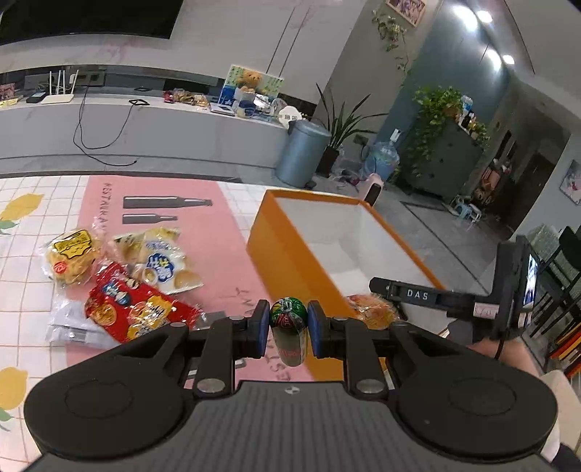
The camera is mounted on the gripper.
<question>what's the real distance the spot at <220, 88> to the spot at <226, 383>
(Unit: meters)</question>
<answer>1.828 m</answer>
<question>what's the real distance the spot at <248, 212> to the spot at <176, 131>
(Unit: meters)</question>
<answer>1.106 m</answer>
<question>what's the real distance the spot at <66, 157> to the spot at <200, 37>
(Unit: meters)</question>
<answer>1.026 m</answer>
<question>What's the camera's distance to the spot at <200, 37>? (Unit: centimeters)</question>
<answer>118.4 cm</answer>
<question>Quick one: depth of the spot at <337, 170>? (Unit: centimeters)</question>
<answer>222.0 cm</answer>
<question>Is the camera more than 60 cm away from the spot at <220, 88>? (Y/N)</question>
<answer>Y</answer>
